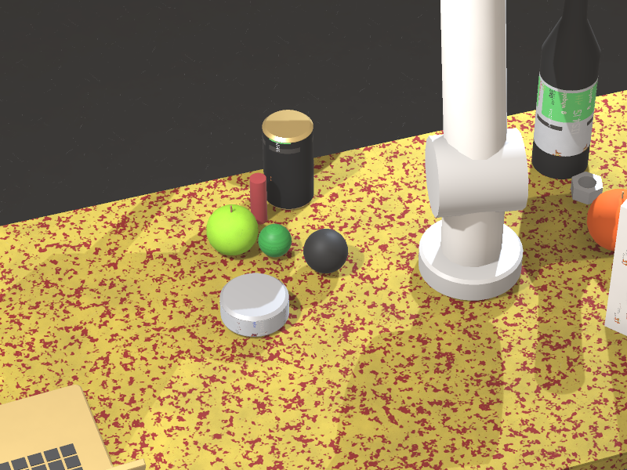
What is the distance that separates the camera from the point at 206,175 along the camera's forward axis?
396.9 centimetres

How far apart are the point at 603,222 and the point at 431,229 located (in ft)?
0.713

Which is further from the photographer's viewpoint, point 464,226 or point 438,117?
point 438,117

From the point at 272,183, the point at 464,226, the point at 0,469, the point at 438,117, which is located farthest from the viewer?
the point at 438,117

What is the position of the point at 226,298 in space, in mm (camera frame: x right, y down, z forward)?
(-106, 77, 2303)

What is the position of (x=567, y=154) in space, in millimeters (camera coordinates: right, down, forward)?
(337, -106, 2490)

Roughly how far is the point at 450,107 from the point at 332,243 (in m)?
0.243

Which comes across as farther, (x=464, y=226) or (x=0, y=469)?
(x=464, y=226)

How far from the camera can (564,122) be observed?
245.3 cm

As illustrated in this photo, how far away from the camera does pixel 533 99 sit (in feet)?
13.632

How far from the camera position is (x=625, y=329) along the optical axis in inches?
90.23

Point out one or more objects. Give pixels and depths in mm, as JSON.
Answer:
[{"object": "can", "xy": [254, 305], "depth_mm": 2294}, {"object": "ball", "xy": [325, 251], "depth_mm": 2346}]

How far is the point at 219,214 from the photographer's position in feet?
7.816

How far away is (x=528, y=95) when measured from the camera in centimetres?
416.6

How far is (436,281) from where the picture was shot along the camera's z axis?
92.28 inches

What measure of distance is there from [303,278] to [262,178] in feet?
0.468

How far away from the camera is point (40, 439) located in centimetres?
216.6

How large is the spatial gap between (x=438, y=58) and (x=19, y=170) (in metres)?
0.986
